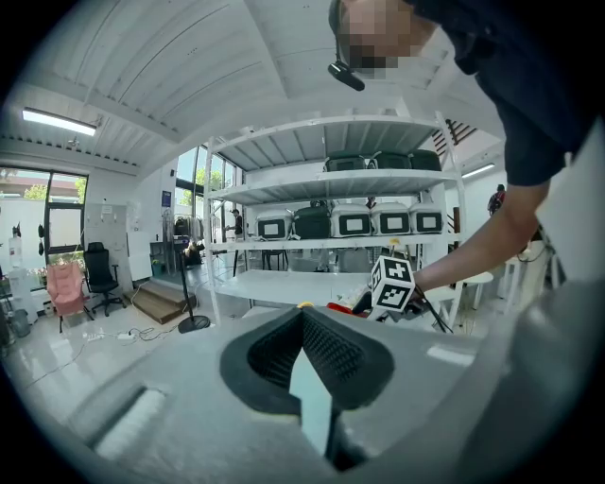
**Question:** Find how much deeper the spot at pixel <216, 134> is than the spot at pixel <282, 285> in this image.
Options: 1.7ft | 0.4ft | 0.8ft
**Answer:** 1.7ft

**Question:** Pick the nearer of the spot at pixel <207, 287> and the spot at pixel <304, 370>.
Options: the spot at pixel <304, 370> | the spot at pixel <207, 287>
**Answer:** the spot at pixel <304, 370>

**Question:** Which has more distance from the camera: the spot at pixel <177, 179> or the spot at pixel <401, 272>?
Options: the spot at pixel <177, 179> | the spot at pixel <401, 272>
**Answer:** the spot at pixel <177, 179>

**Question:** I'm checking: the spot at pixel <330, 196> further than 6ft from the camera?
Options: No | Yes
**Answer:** No

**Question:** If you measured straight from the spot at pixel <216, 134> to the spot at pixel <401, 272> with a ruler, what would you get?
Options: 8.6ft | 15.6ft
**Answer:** 8.6ft

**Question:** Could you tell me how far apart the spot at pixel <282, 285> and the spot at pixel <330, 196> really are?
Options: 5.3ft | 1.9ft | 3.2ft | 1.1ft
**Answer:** 3.2ft

